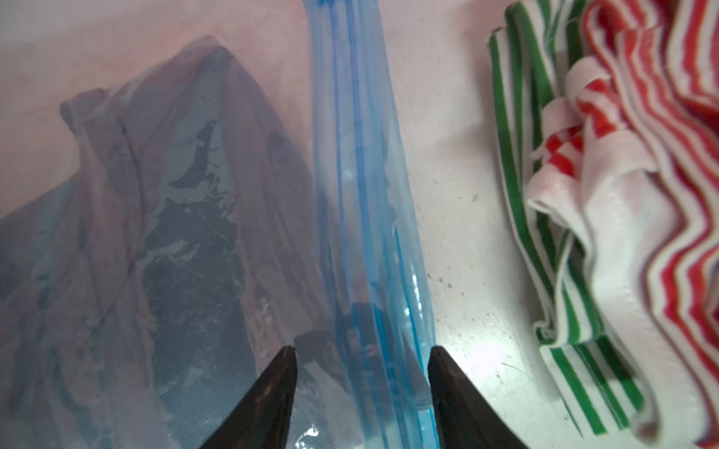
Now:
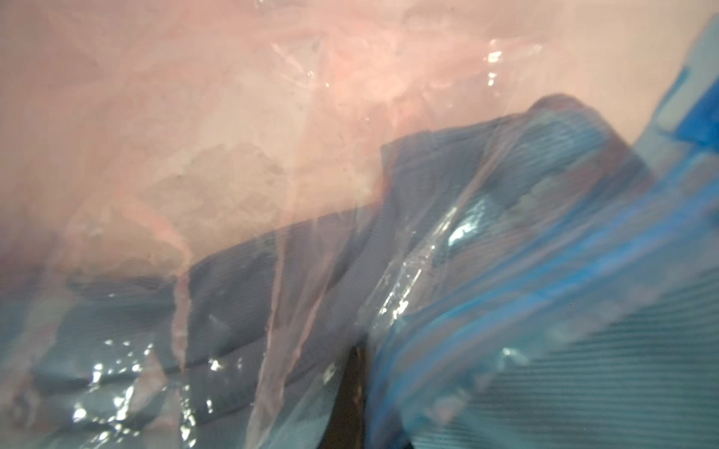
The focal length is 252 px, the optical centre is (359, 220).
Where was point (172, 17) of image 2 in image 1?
out of view
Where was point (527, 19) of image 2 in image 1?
out of view
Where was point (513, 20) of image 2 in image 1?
out of view
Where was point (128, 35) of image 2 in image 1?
out of view
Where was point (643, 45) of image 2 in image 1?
out of view
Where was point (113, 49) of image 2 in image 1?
out of view
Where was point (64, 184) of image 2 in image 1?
out of view
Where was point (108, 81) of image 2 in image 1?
out of view
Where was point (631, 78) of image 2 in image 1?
out of view
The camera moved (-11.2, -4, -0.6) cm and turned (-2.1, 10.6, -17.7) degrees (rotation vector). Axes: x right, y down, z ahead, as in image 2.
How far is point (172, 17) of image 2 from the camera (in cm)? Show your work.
In image 1: out of view, so can't triangulate
Depth by eye ≈ 9.7 cm
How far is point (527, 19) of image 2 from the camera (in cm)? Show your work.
In image 1: out of view, so can't triangulate
Depth by eye ≈ 12.0 cm
